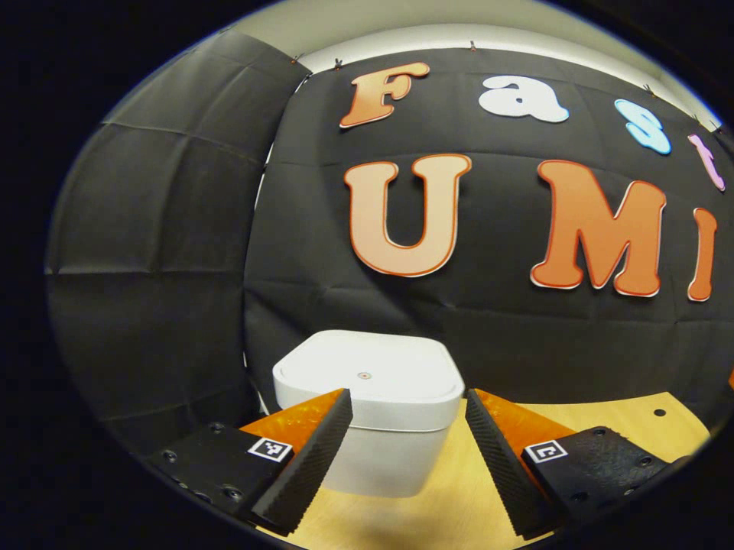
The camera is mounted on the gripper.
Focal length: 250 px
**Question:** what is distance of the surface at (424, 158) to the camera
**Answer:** 52.4cm

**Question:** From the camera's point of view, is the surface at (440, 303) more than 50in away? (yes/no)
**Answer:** No

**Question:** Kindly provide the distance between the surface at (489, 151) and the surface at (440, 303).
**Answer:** 44.3cm

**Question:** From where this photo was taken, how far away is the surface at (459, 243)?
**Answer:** 51.6cm

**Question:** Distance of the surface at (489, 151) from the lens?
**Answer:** 46.0cm

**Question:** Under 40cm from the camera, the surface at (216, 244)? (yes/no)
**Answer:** No

